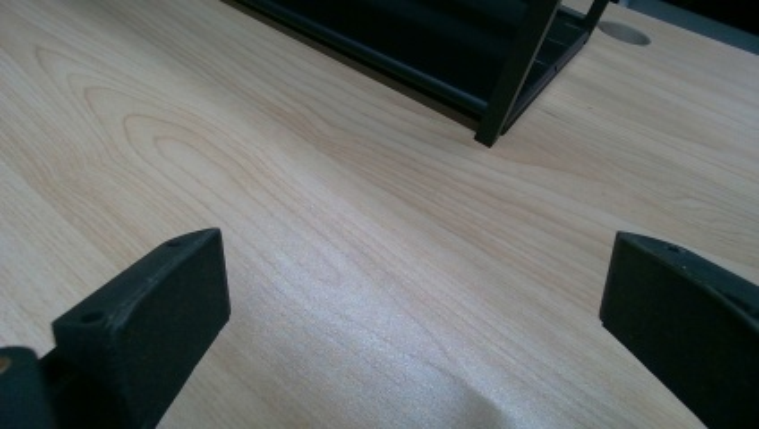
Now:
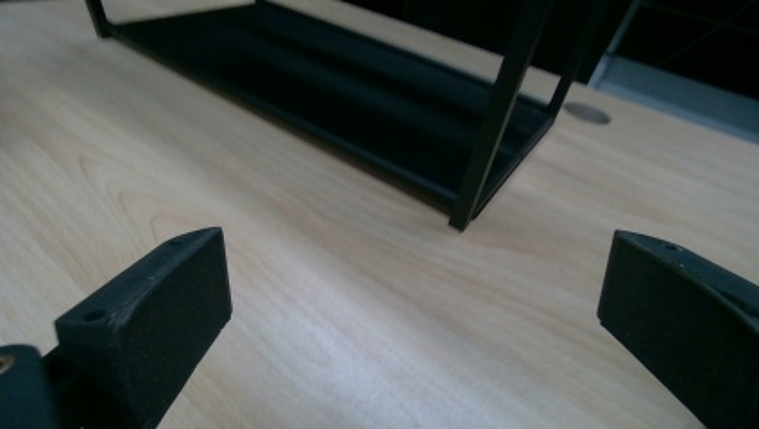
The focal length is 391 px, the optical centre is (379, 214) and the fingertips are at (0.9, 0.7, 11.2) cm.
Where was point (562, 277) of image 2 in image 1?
[602, 200]
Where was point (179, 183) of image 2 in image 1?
[159, 82]
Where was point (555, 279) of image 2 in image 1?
[594, 202]
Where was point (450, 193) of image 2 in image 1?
[478, 106]
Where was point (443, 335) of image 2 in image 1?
[471, 255]
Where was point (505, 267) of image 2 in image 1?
[538, 186]
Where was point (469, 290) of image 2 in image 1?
[499, 208]
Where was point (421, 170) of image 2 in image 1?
[445, 80]
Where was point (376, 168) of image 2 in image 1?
[394, 76]
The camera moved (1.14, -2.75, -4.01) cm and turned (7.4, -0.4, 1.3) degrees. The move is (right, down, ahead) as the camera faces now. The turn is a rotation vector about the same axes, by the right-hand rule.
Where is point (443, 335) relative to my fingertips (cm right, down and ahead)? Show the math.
In image 1: (471, 255)
Lens distortion: small
Without the rotation = (471, 255) rotated by (-7.4, 0.4, -1.3) degrees = (477, 305)
Disparity in x = 477 - 443 = 34 px
Pixels from centre = 477 - 379 = 98 px
Depth = (focal length * move right - pixels from centre * move ahead) / disparity = (391 * 1.14 - 98 * (-4.01)) / 34 = (445.74 - (-392.98)) / 34 = 838.72 / 34 = 24.7 cm
Right of the camera = (x - centre x) * depth / focal length = (443 - 379) * 24.7 / 391 = 4.0 cm
Down from the camera = (y - centre y) * depth / focal length = (335 - 214) * 24.7 / 391 = 7.6 cm
From the fingertips = (right, down, depth) - fingertips = (4.0, 7.6, 24.7) - (0.9, 0.7, 11.2) = (3.1, 6.9, 13.5) cm
Would the fingertips close on that exact spot? no
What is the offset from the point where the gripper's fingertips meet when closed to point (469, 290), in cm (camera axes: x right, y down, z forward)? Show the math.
In image 1: (499, 208)
Lens distortion: small
Without the rotation = (499, 208) rotated by (-7.4, 0.4, -1.3) degrees = (503, 256)
Disparity in x = 503 - 469 = 34 px
Pixels from centre = 503 - 379 = 124 px
Depth = (focal length * move right - pixels from centre * move ahead) / disparity = (391 * 1.14 - 124 * (-4.01)) / 34 = (445.74 - (-497.24)) / 34 = 942.98 / 34 = 27.7 cm
Right of the camera = (x - centre x) * depth / focal length = (469 - 379) * 27.7 / 391 = 6.4 cm
Down from the camera = (y - centre y) * depth / focal length = (290 - 214) * 27.7 / 391 = 5.4 cm
From the fingertips = (right, down, depth) - fingertips = (6.4, 5.4, 27.7) - (0.9, 0.7, 11.2) = (5.5, 4.7, 16.5) cm
Would the fingertips close on that exact spot? no
